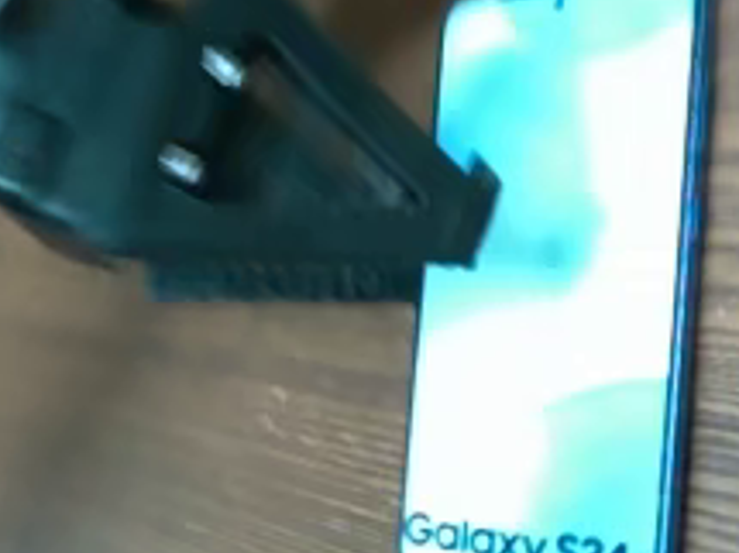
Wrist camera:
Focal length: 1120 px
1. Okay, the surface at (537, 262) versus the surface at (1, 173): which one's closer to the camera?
The surface at (1, 173) is closer to the camera.
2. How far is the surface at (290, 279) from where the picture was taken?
I'd estimate 32 cm.
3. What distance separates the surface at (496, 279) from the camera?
Estimated at 29 cm.
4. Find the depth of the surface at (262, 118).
I'd say 24 cm.
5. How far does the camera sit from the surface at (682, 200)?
Its depth is about 26 cm.
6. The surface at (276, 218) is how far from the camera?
It's roughly 23 cm from the lens.
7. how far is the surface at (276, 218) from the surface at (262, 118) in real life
Roughly 2 cm.
